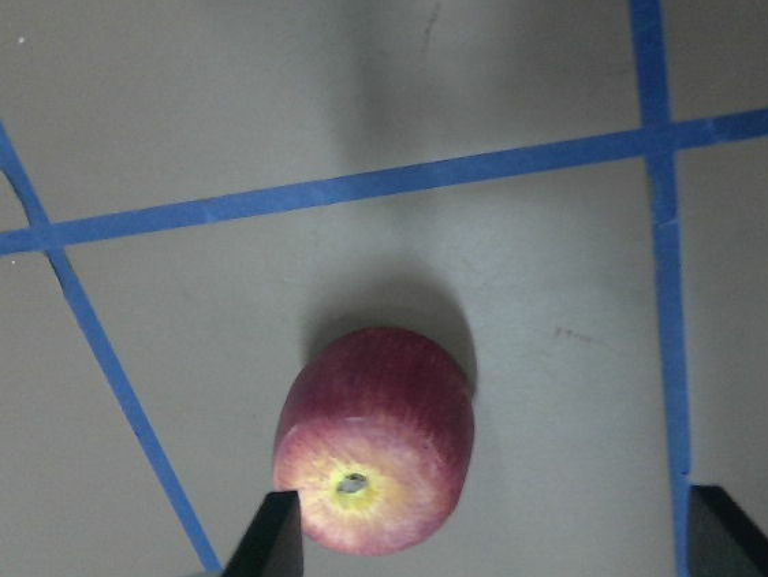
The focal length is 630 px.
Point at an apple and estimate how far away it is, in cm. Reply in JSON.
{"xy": [376, 443], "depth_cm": 20.7}
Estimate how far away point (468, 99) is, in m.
0.210
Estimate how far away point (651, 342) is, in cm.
24.5
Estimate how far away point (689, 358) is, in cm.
24.7
